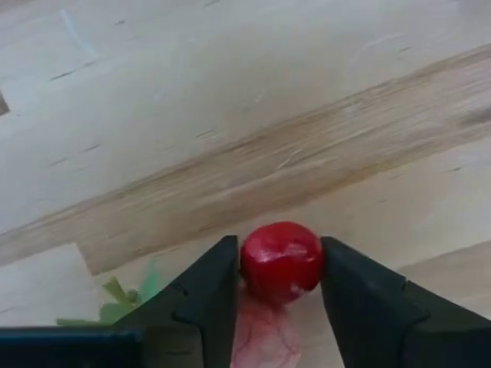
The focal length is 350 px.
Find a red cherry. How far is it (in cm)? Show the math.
Pixel: (282, 246)
Edge pixels: (281, 221), (281, 304)
Span in pixels = 304 - 221 = 83 px
True span ≈ 2.4 cm
Depth = focal length × true span / span in pixels = 350 × 2.4 / 83 = 10.1 cm
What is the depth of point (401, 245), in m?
0.112
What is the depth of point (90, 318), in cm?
12.0
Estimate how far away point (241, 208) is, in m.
0.110
